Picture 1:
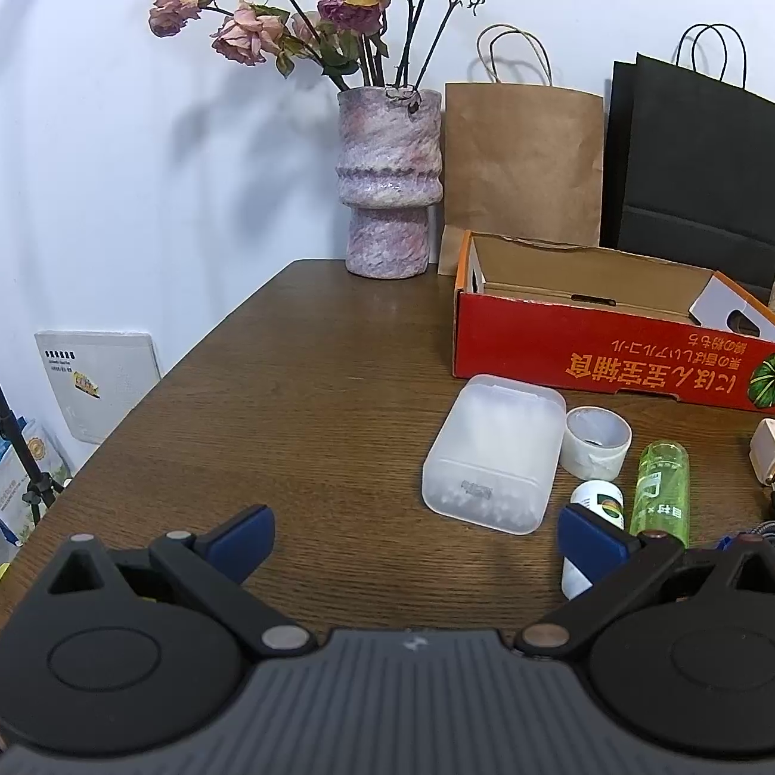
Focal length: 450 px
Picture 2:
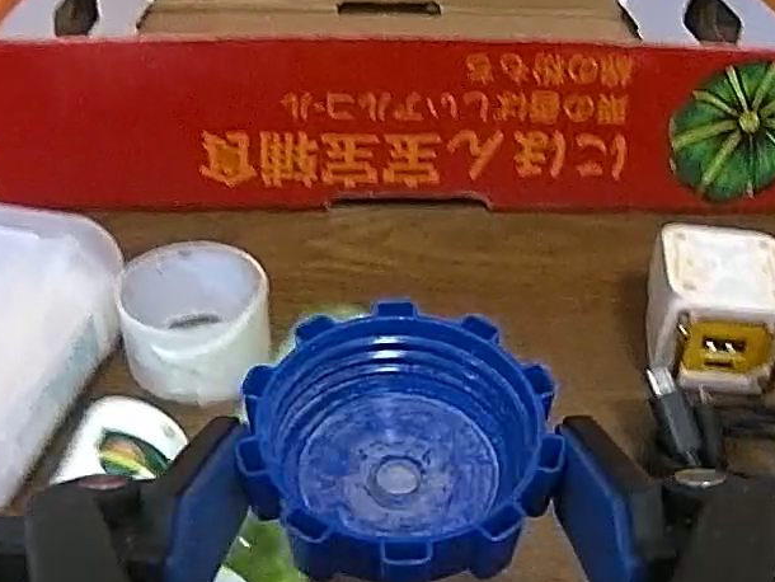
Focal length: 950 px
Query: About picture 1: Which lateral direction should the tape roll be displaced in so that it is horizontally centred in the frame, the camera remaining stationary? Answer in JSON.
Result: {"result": "left"}
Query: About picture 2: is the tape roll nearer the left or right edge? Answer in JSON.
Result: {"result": "left"}
